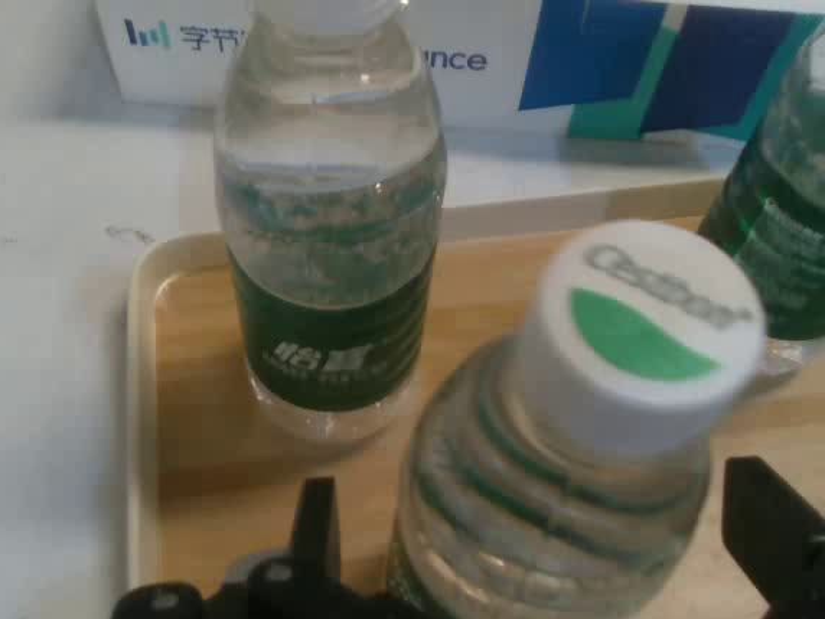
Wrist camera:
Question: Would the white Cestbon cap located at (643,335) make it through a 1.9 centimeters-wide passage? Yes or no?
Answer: No

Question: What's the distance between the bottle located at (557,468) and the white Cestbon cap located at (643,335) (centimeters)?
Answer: 2.8 centimeters

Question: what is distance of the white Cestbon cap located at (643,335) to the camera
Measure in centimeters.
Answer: 12.0 centimeters

